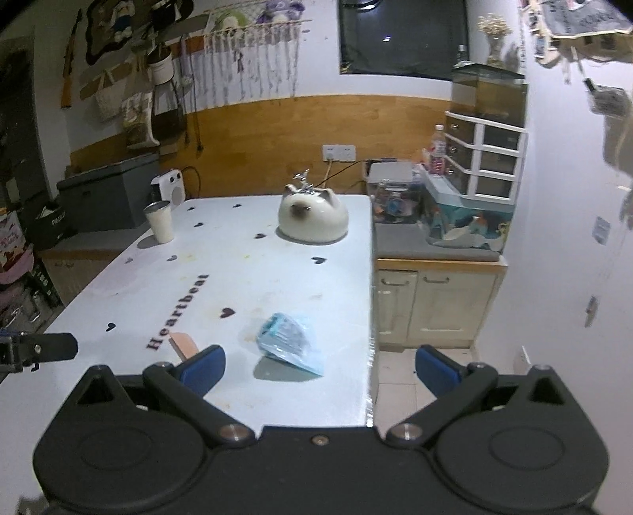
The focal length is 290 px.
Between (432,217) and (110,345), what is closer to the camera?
(110,345)

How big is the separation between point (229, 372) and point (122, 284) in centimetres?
42.1

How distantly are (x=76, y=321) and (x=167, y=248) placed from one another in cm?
32.9

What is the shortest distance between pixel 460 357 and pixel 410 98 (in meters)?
1.316

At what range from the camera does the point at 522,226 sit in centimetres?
88.9

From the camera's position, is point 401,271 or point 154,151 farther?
point 154,151

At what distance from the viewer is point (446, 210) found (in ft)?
3.272

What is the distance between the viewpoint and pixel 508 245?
1.008 metres

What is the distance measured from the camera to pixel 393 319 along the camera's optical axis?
1.258 m

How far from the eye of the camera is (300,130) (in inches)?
55.85

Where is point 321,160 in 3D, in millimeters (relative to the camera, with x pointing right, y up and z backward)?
(-12, 611, -1496)

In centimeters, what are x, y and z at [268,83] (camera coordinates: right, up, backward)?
(-28.6, 100.5, -129.7)

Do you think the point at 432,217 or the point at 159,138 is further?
the point at 159,138

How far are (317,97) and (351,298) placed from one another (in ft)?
4.070

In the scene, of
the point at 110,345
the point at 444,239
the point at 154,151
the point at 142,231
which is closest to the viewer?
the point at 110,345

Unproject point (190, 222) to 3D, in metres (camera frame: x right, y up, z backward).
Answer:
(-0.426, 0.168, -0.868)

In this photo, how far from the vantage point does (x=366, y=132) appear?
4.539 ft

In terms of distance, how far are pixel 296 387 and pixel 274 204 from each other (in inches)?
27.16

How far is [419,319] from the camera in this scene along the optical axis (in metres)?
1.250

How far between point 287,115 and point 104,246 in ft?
4.018

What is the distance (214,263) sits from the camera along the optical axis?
2.127 ft

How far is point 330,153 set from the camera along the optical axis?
146.8 cm

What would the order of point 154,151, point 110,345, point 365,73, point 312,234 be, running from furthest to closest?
point 154,151 > point 365,73 > point 312,234 > point 110,345
